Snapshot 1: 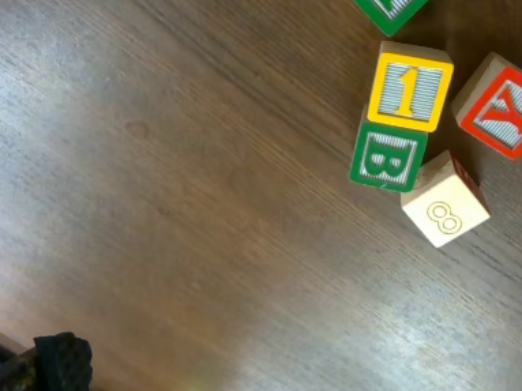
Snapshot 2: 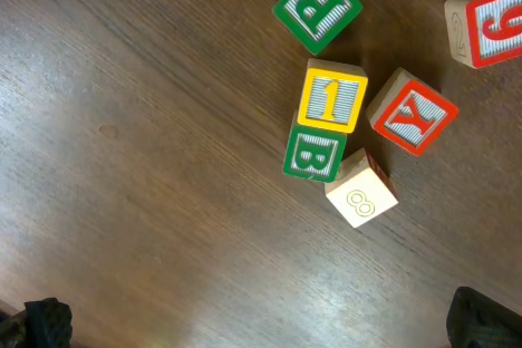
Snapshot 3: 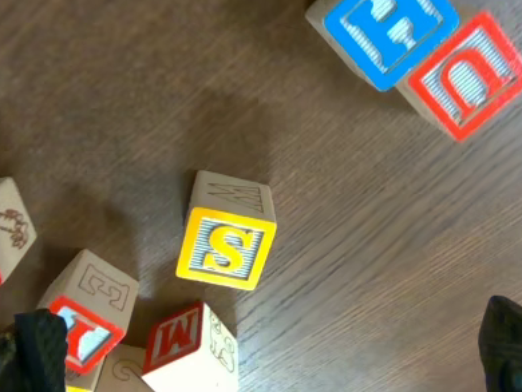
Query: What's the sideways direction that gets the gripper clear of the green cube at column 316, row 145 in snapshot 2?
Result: left
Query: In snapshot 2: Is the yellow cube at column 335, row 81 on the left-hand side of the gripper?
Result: no
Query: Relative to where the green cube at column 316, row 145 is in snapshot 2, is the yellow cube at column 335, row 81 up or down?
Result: up
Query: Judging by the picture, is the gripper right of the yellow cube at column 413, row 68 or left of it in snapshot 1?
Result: left
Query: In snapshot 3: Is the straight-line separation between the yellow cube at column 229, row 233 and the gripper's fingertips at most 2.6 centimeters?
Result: no
